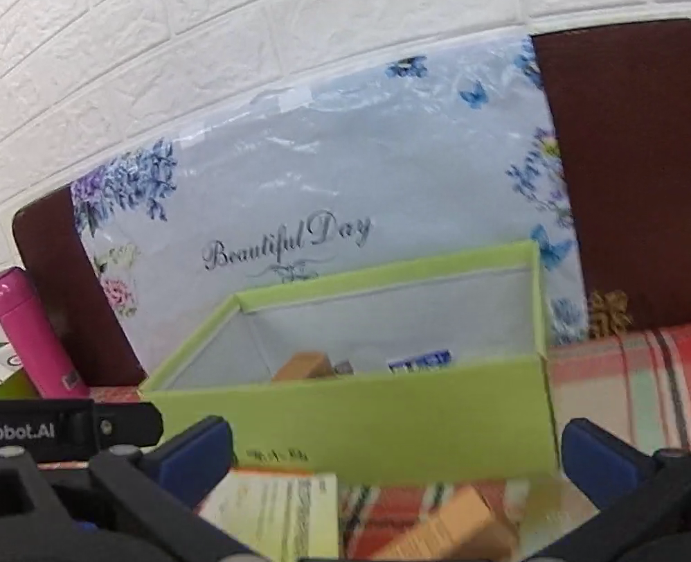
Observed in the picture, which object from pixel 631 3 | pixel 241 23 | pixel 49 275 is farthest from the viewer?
pixel 49 275

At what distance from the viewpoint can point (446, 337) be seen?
421 mm

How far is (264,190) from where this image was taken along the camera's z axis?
1.419 ft

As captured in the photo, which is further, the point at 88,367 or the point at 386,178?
the point at 88,367

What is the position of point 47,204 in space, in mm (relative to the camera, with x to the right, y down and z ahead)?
(-361, -92, 542)

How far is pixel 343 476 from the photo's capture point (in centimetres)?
31.9

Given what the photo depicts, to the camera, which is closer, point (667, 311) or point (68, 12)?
point (667, 311)

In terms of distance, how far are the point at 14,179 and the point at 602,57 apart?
673 mm

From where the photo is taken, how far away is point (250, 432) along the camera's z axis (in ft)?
1.064

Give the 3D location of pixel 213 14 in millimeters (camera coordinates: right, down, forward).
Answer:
(-122, -236, 407)

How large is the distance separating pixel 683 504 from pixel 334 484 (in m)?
0.240

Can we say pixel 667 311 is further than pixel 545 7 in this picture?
Yes

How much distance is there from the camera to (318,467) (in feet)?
1.056

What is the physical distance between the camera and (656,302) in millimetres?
361

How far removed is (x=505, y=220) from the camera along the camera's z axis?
0.377m

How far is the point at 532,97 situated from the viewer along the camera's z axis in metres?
0.335

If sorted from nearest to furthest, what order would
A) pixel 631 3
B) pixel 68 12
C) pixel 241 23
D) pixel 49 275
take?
pixel 631 3 < pixel 241 23 < pixel 68 12 < pixel 49 275

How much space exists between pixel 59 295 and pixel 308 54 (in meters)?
0.440

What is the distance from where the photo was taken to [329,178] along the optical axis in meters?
0.409

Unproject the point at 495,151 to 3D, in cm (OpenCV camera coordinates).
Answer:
(10.9, -9.6, 35.9)

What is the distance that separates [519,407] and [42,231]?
0.577 m

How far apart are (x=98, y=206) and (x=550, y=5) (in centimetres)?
46.8

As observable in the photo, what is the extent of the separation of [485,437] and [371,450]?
71mm
